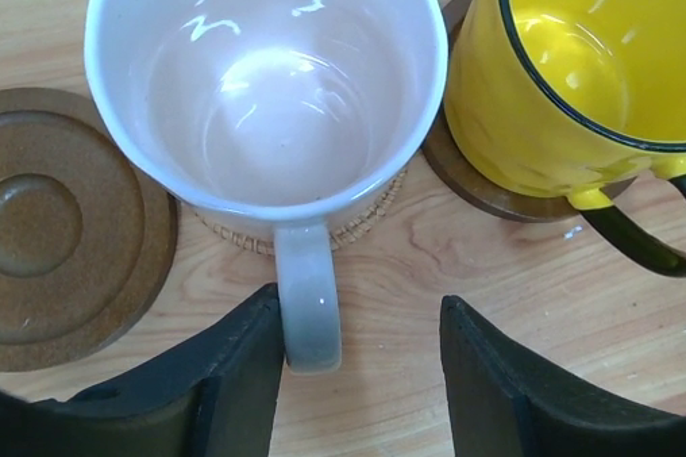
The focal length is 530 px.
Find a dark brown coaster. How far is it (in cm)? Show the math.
Location: (51, 238)
Endpoints: (51, 89), (51, 365)
Size in pixels = 365 − 89 = 276 px
Physical size ≈ 10.7 cm
Depth = focal length × physical size / size in pixels = 530 × 10.7 / 276 = 20.5 cm
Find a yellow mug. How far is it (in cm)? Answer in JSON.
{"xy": [621, 46], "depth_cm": 20.8}
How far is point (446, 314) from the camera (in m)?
0.14
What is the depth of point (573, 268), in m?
0.23
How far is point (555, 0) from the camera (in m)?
0.21
